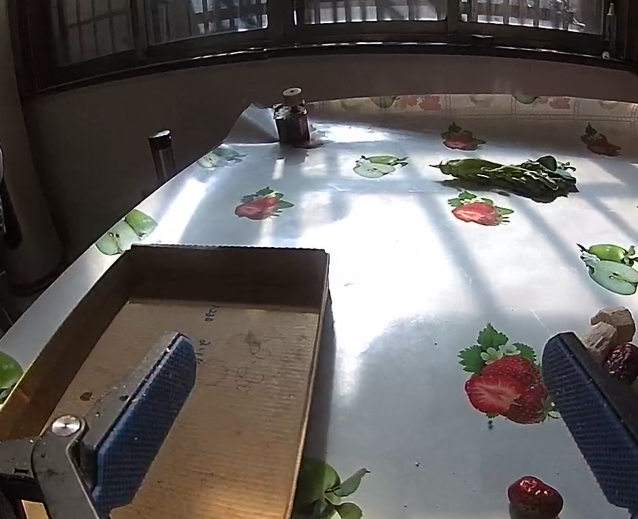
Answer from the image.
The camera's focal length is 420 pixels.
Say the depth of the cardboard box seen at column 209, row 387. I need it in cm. around 27.9 centimeters
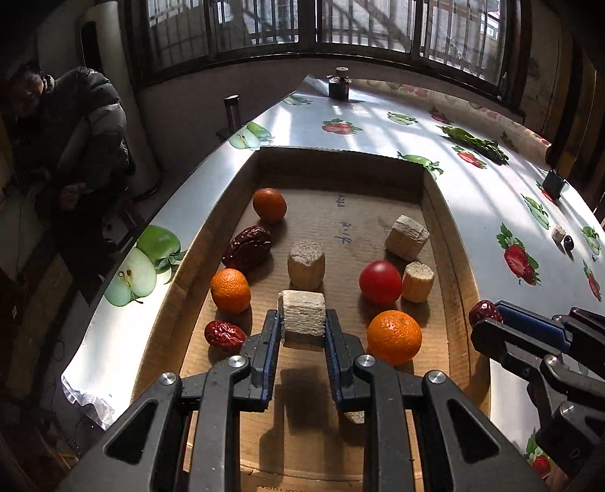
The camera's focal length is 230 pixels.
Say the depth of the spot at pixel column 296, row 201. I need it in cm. around 23.9 centimeters
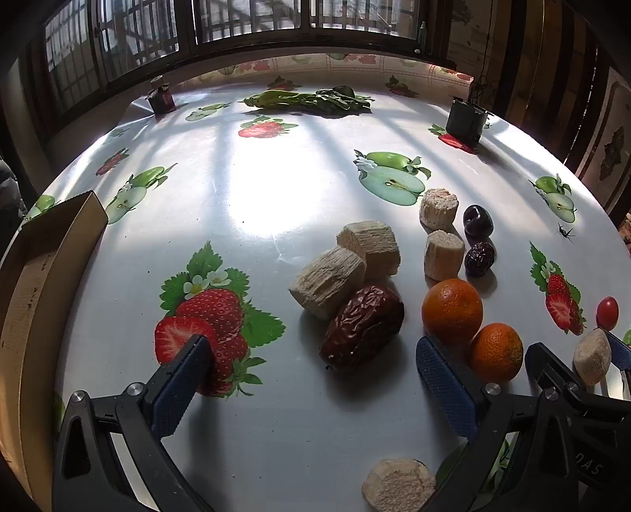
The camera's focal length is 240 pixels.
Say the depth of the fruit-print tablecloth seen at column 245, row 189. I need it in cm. around 18.4 centimeters
